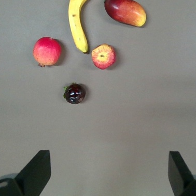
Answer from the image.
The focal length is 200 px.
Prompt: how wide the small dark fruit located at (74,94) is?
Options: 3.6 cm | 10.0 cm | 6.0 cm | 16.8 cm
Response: 6.0 cm

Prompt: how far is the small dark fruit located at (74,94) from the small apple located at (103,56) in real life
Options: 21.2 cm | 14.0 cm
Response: 14.0 cm

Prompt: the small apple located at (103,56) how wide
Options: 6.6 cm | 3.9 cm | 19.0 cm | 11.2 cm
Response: 6.6 cm

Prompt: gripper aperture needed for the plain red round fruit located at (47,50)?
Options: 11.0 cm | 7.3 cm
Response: 7.3 cm

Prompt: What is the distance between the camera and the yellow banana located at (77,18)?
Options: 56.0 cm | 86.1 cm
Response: 56.0 cm

